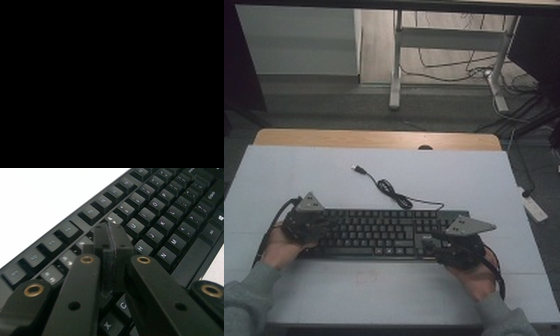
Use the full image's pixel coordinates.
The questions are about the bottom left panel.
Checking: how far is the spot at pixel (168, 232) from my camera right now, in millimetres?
157 mm
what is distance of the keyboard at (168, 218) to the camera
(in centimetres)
16.6 cm
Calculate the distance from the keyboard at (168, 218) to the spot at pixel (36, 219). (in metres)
0.137 m
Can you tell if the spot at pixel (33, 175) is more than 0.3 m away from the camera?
no
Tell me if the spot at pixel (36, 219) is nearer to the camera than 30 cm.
yes
